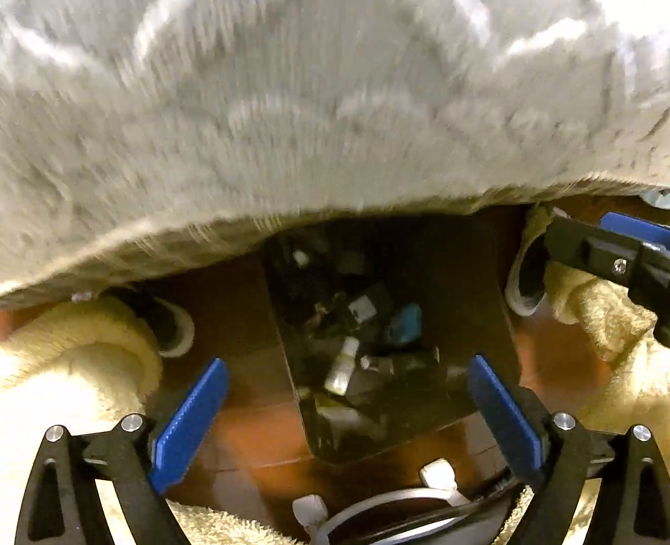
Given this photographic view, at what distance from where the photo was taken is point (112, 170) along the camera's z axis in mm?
76

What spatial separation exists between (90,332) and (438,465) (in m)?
0.457

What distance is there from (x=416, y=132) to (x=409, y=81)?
0.071ft

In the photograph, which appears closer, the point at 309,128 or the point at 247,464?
the point at 309,128

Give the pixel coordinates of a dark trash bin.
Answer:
(471,299)

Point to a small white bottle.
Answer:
(342, 373)

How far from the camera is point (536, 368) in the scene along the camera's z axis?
44.8cm

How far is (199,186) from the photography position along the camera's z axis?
0.318ft

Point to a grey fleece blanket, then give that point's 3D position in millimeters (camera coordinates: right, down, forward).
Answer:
(298, 94), at (-10, -45, 70)

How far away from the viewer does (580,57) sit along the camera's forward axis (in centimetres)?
6.0

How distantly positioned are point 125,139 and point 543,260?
555mm

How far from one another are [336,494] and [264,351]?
23.8cm

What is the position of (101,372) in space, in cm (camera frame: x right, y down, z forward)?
(-20.0, 8.5, 20.3)

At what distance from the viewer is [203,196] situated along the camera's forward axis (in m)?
0.103

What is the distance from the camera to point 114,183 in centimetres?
8.1

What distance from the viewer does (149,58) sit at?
0.156 feet

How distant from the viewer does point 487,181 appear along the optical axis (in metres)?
0.129

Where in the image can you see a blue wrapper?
[404,325]

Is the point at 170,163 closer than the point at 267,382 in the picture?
Yes

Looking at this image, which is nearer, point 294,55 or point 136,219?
point 294,55

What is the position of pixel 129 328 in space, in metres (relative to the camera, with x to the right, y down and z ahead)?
(-0.207, 0.056, 0.263)
